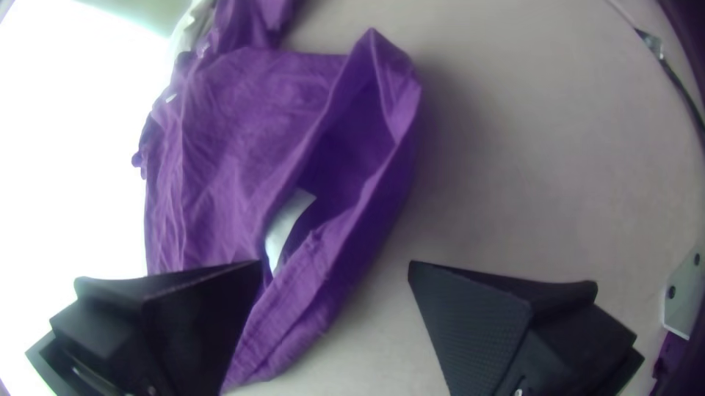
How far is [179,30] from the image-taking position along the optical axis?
1.446 feet

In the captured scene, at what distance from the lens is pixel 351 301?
0.142 m

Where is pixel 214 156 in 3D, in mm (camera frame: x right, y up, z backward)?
(-116, 45, -223)

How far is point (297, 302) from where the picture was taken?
0.459 feet

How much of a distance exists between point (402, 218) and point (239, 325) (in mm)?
97

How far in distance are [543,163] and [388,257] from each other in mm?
100

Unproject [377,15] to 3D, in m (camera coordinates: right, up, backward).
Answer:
(0.036, 0.158, -0.168)

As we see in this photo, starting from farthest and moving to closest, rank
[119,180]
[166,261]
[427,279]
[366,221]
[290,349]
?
1. [119,180]
2. [166,261]
3. [290,349]
4. [366,221]
5. [427,279]

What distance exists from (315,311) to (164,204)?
329 millimetres

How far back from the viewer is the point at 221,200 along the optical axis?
0.213 m

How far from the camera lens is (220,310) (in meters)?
0.072

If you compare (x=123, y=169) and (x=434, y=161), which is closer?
(x=434, y=161)

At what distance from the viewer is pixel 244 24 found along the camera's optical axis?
238 mm

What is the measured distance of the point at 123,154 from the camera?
0.528 m

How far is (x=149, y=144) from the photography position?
391mm

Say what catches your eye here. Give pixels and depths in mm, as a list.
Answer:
- shirt (242, 132): 205 mm
- white tag (288, 223): 159 mm

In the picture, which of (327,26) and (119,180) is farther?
(119,180)

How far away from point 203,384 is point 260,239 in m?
0.116
